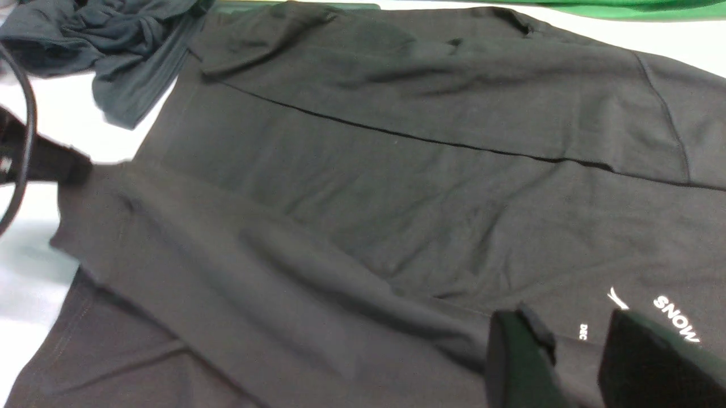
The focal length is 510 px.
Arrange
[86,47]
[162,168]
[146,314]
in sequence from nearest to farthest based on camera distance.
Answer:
[146,314], [162,168], [86,47]

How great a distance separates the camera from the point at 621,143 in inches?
17.02

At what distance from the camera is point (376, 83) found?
1.704 feet

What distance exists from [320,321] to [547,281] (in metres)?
0.173

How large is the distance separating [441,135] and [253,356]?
0.824ft

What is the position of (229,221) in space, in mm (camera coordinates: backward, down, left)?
(-450, 7, 126)

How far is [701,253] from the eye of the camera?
37.4 cm

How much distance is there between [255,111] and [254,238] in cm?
16.0

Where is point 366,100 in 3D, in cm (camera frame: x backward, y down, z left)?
(-51.1, -11.3, 0.7)

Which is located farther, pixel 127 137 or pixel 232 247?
pixel 127 137

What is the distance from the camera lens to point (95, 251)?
0.429 meters

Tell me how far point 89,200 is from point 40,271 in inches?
4.41

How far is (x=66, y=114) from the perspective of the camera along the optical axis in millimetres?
595

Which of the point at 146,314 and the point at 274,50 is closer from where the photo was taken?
the point at 146,314

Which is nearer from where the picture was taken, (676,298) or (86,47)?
(676,298)

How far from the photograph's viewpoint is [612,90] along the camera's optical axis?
46.2cm

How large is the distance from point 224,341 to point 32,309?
198 millimetres

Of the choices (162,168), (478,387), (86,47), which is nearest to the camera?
(478,387)

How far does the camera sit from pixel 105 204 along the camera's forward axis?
17.10 inches

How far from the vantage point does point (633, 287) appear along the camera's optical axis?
37.0cm

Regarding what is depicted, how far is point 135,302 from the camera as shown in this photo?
0.430 meters

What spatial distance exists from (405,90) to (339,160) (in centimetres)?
10.0

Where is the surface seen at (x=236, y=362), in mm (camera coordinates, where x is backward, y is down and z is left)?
(-392, 114, 104)
